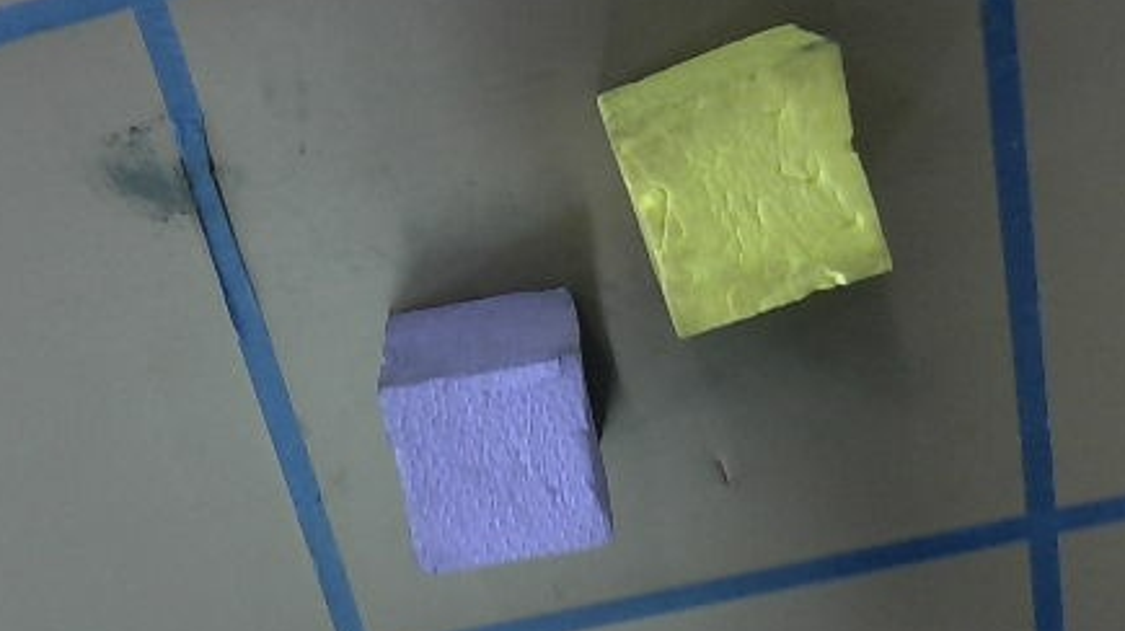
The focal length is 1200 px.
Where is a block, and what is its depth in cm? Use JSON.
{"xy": [746, 182], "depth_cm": 30.7}
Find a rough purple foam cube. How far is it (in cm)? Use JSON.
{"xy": [487, 415], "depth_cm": 32.5}
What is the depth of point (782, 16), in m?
0.348
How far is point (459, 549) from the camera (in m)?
0.339
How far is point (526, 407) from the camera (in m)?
0.324
